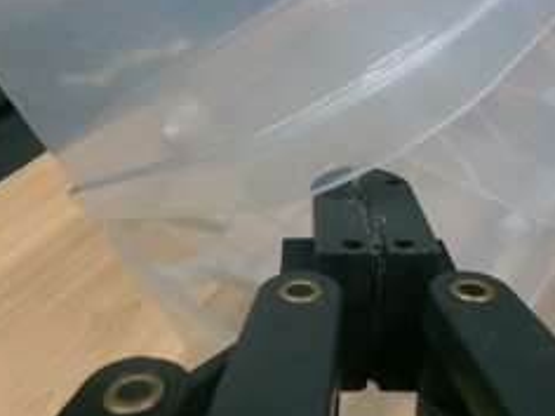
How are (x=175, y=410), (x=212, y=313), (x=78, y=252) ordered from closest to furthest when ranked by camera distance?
(x=175, y=410) → (x=212, y=313) → (x=78, y=252)

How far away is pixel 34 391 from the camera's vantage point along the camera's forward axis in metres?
0.288

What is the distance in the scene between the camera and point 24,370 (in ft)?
0.977

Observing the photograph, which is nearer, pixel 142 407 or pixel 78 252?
pixel 142 407

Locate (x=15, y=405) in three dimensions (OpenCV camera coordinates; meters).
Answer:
(-0.140, 0.107, 0.284)

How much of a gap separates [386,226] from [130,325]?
0.249 m

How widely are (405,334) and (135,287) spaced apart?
26.5 centimetres

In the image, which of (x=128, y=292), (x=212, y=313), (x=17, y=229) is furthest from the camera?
(x=17, y=229)

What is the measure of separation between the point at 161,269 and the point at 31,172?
16.5 centimetres

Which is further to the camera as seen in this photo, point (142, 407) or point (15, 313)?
point (15, 313)

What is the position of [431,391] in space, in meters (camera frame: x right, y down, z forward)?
(0.025, 0.030, 0.080)

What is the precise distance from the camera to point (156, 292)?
31.7 cm

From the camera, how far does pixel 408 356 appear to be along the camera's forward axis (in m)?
0.090

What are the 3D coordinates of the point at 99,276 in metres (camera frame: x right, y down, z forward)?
(-0.113, 0.044, 0.338)

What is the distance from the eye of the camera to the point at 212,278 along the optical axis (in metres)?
0.319

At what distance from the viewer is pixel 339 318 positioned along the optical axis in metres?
0.072

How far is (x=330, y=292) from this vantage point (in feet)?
0.254

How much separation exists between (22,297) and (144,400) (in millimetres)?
312

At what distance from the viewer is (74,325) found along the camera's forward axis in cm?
31.4

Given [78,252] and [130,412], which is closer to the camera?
[130,412]

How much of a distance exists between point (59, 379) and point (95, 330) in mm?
32

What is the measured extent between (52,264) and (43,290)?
0.066 ft

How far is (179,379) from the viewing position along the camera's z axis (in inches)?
2.49
